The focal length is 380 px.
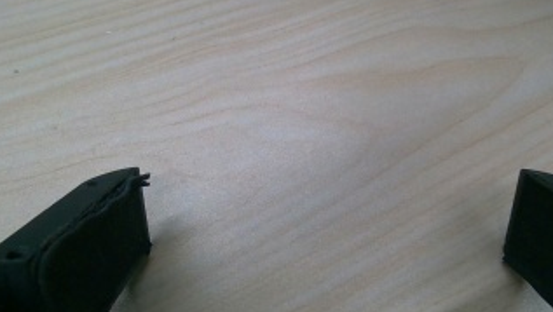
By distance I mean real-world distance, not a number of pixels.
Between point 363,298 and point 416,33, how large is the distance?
0.091 metres

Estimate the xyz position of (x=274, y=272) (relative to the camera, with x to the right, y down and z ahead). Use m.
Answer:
(0.000, 0.029, 0.094)

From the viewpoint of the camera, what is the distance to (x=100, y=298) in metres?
0.070

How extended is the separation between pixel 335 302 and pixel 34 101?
0.360 feet

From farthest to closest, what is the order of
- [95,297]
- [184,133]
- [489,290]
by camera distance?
[184,133] → [489,290] → [95,297]

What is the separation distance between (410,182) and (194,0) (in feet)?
0.330

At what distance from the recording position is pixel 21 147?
4.53 inches

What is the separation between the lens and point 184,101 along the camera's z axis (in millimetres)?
120

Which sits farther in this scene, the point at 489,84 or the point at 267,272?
the point at 489,84

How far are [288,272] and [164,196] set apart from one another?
4.0 cm

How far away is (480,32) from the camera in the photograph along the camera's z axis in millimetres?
129

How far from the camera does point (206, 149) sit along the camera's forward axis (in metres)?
0.112

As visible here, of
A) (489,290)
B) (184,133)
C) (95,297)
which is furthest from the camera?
(184,133)

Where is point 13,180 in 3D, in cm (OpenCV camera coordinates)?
(-7.5, 0.7, 11.0)

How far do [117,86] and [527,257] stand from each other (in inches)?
4.82

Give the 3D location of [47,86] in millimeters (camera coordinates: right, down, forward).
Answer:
(-74, -22, 125)

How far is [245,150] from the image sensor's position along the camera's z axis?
0.111m

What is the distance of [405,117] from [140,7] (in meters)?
0.102

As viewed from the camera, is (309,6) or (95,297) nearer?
(95,297)

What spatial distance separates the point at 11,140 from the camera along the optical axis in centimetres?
11.6

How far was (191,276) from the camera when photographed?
3.72 inches

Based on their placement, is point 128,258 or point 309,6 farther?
point 309,6

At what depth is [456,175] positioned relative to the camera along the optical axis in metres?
0.104
